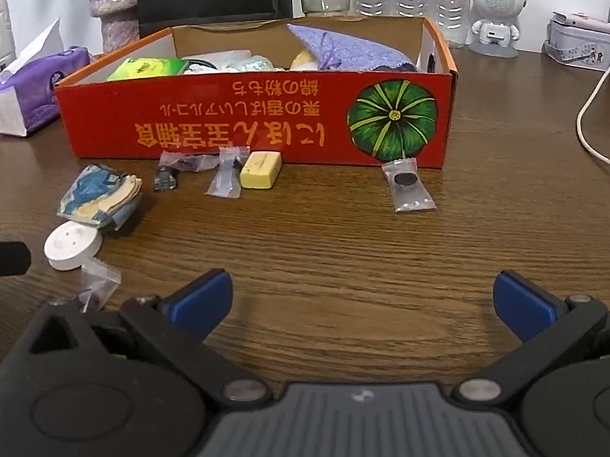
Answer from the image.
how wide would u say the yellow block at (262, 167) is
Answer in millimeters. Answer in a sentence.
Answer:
My estimate is 26 mm.
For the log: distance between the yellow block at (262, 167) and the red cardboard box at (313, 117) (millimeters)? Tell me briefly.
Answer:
About 48 mm, straight-line.
